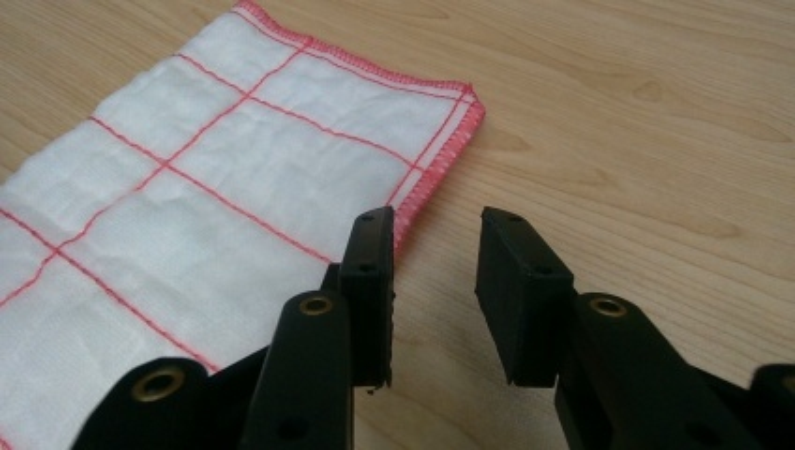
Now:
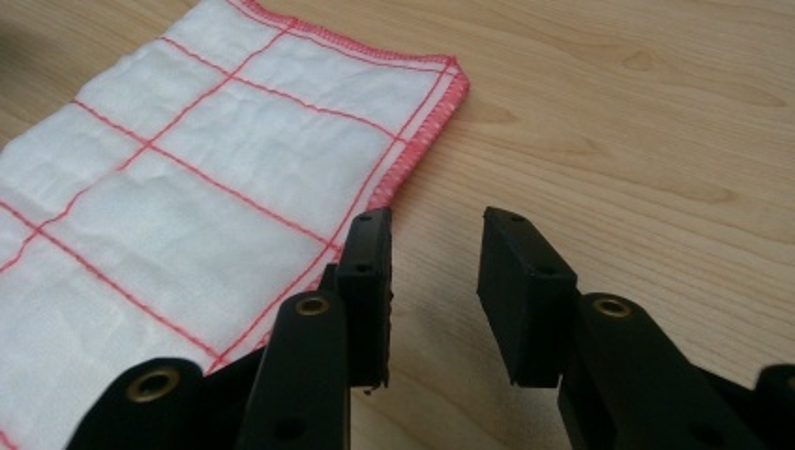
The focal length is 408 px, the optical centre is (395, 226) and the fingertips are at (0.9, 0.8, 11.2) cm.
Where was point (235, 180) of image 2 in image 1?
[253, 204]
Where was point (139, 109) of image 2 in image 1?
[157, 128]
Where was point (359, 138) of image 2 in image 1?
[376, 165]
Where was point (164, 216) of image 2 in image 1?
[182, 240]
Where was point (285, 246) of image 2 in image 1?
[304, 273]
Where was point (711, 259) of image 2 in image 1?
[718, 295]
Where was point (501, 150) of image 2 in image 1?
[514, 179]
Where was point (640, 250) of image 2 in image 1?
[649, 284]
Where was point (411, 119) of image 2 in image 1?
[428, 146]
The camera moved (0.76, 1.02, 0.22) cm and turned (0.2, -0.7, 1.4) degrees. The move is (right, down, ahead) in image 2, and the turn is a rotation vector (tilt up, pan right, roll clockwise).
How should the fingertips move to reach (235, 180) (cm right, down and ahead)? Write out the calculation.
Same point in image 1: (253, 204)
Lens distortion: small
Without the rotation = (253, 204) rotated by (-0.2, 0.7, -1.4) degrees = (258, 209)
Parallax in y = 209 - 180 = 29 px
Pixels from centre = 209 - 226 = -17 px
Depth = (focal length · move down - pixels from centre · move ahead) / parallax = (408 · 1.02 - (-17) · 0.22) / 29 = (416.16 - (-3.74)) / 29 = 419.9 / 29 = 14.5 cm
Right of the camera = (x - centre x) · depth / focal length = (235 - 395) · 14.5 / 408 = -5.7 cm
Down from the camera = (y - centre y) · depth / focal length = (180 - 226) · 14.5 / 408 = -1.6 cm
Offset = (right, down, depth) - fingertips = (-5.7, -1.6, 14.5) - (0.9, 0.8, 11.2) = (-6.6, -2.4, 3.3) cm
If I closed now, would that point be between the fingertips? no
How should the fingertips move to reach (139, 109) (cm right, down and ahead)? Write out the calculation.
Same point in image 1: (157, 128)
Lens distortion: small
Without the rotation = (157, 128) rotated by (-0.2, 0.7, -1.4) degrees = (162, 136)
Parallax in y = 136 - 109 = 27 px
Pixels from centre = 136 - 226 = -90 px
Depth = (focal length · move down - pixels from centre · move ahead) / parallax = (408 · 1.02 - (-90) · 0.22) / 27 = (416.16 - (-19.8)) / 27 = 435.96 / 27 = 16.1 cm
Right of the camera = (x - centre x) · depth / focal length = (139 - 395) · 16.1 / 408 = -10.1 cm
Down from the camera = (y - centre y) · depth / focal length = (109 - 226) · 16.1 / 408 = -4.6 cm
Offset = (right, down, depth) - fingertips = (-10.1, -4.6, 16.1) - (0.9, 0.8, 11.2) = (-11.0, -5.4, 4.9) cm
If I closed now, would that point be between the fingertips? no
